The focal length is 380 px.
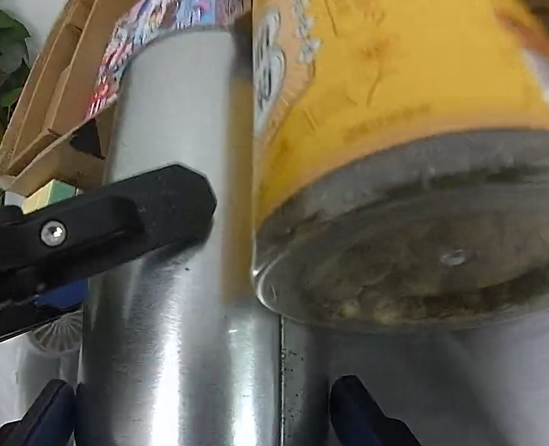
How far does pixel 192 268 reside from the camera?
9.6 cm

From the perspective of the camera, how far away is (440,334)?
117mm

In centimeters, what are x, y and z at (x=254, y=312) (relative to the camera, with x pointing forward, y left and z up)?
(9.5, 0.5, -2.3)

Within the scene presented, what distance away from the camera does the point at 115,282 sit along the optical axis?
98 mm

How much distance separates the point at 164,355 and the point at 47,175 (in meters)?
0.192

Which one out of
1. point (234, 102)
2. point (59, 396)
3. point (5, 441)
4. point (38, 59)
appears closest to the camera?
point (5, 441)

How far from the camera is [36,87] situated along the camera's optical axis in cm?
31.5

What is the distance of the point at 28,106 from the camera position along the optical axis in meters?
0.305

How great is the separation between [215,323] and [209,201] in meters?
0.032

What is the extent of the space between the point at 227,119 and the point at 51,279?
6.9 cm

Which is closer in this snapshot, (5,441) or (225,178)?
(5,441)

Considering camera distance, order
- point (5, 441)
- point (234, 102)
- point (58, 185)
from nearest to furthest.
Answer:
1. point (5, 441)
2. point (234, 102)
3. point (58, 185)

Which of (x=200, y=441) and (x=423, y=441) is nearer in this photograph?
(x=200, y=441)

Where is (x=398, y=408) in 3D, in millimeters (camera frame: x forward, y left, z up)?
(115, -45, -60)

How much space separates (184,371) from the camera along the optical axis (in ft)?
0.282

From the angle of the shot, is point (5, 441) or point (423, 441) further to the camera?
point (423, 441)

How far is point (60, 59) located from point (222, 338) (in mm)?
392

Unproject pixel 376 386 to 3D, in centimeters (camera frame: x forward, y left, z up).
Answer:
(12.3, -3.8, -5.5)

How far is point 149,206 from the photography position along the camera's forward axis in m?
0.089

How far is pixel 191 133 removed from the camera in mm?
112

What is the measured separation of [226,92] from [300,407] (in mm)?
96

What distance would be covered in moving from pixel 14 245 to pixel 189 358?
49 millimetres

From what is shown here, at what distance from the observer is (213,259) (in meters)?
0.098
